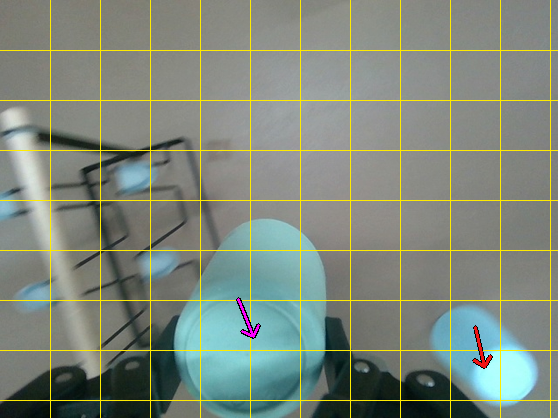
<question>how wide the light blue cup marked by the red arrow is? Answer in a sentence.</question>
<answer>The real-world width of the light blue cup marked by the red arrow is close to 0.070 meters.</answer>
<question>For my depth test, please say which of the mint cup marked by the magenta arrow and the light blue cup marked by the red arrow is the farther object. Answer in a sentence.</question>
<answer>Ranking the mint cup marked by the magenta arrow and the light blue cup marked by the red arrow by depth, the farther comes out as the light blue cup.</answer>
